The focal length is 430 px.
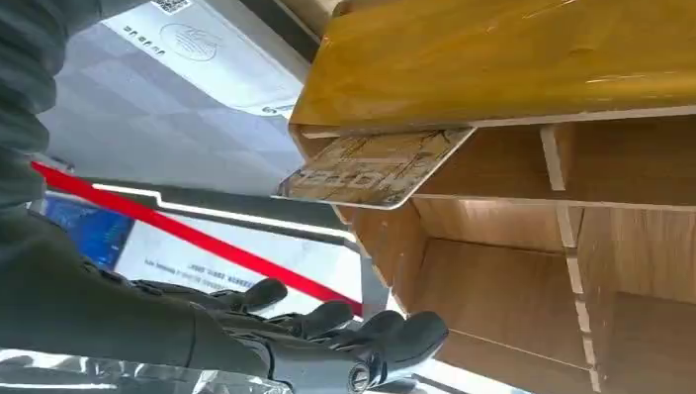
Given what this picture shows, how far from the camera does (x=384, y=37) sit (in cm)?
16.7

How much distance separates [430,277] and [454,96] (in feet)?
0.467

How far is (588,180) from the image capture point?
0.129 m

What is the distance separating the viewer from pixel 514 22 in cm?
13.1

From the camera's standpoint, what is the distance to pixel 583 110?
0.108m

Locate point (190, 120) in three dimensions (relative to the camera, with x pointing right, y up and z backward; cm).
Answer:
(-98.9, 47.9, -265.4)

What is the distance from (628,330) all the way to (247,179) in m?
3.484

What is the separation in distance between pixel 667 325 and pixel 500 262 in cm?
7.7

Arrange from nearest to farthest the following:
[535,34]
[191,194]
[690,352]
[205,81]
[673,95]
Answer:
[673,95]
[535,34]
[690,352]
[205,81]
[191,194]

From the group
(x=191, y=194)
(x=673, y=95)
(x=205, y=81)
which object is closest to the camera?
(x=673, y=95)

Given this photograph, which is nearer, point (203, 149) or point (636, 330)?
point (636, 330)

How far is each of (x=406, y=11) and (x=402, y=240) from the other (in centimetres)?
12.3

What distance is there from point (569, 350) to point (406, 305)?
8.5 centimetres

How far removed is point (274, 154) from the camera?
2.773 meters

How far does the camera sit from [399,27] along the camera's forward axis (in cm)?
16.4

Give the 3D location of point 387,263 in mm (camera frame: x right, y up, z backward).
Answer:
(21, -36, -232)

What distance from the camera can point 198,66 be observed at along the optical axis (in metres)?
0.232

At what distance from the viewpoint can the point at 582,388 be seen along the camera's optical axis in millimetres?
207

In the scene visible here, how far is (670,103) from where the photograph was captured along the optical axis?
3.83 inches

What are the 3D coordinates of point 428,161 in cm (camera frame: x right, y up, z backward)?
(2.2, 1.0, -12.1)

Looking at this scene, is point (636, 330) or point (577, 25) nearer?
point (577, 25)

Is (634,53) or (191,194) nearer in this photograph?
(634,53)

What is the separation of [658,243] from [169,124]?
301.0cm
